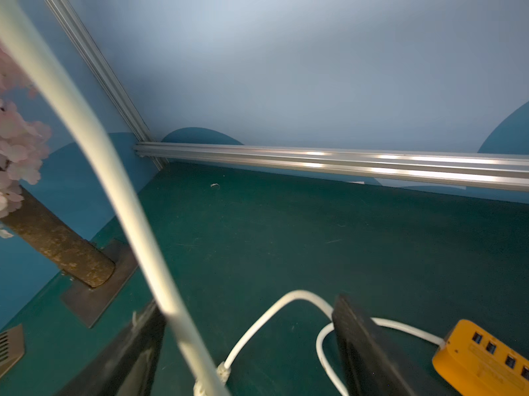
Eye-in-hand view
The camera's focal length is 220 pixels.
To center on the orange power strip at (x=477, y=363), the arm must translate right.
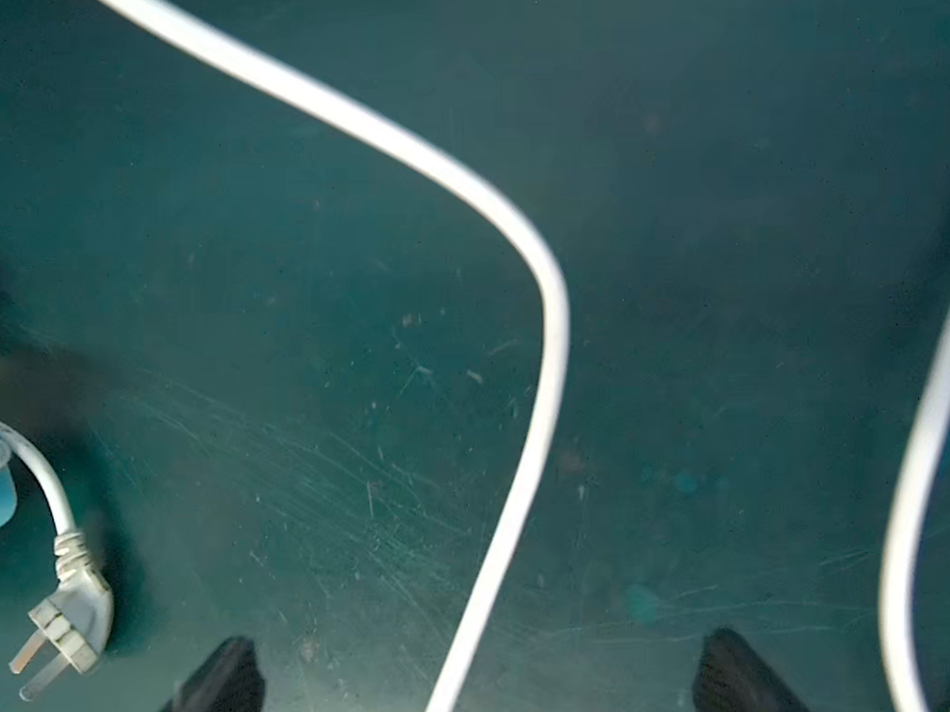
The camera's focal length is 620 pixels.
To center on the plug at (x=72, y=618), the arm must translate left.
